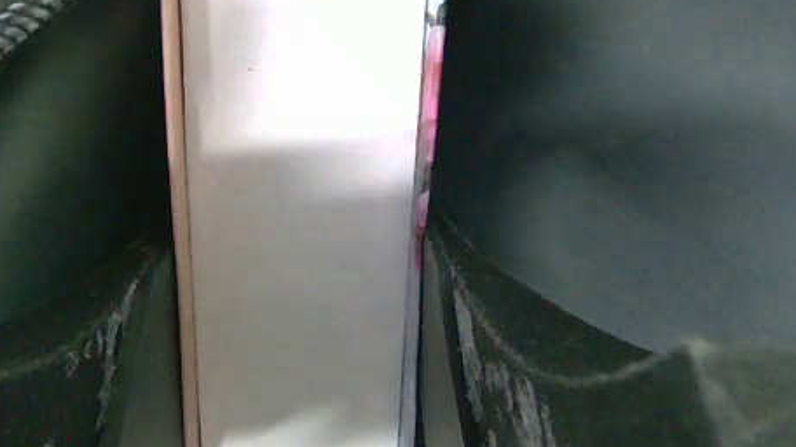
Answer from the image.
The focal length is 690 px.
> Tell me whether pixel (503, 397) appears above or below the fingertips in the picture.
Below.
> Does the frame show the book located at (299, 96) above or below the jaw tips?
Above.
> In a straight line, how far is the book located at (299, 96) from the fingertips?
Approx. 0.043 m.
